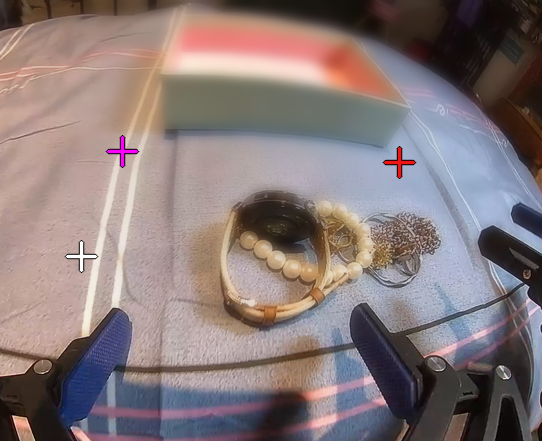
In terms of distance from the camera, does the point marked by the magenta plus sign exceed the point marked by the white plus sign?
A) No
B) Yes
B
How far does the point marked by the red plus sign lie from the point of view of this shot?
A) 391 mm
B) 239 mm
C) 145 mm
B
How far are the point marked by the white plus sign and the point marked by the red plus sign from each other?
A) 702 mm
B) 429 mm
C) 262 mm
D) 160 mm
C
